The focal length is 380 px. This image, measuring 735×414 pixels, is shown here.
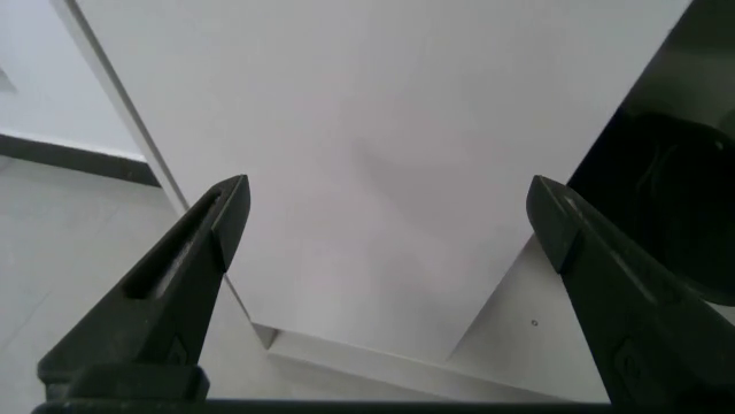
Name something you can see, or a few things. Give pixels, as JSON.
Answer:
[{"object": "dark mass", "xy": [678, 183]}]

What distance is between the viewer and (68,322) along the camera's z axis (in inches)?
22.75
